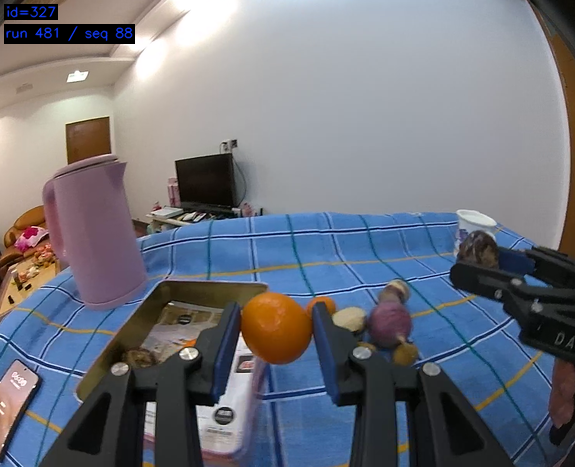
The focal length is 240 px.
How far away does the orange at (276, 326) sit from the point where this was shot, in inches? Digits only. 4.1
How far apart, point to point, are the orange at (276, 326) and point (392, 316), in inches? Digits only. 6.2
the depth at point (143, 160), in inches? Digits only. 106.1
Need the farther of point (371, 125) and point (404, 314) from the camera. point (371, 125)
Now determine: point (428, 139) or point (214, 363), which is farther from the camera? point (428, 139)
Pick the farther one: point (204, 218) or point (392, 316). point (204, 218)
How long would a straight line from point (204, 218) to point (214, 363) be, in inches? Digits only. 76.4
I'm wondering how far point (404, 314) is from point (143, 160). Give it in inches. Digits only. 134.8
